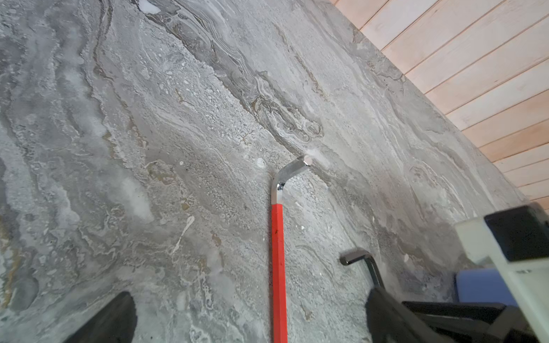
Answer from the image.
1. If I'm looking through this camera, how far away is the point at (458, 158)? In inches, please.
21 in from the camera.
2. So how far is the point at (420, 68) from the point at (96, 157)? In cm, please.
Estimated: 61 cm.
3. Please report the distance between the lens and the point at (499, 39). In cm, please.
The depth is 48 cm.
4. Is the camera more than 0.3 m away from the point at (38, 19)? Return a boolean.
False
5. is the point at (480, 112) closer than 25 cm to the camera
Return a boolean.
False
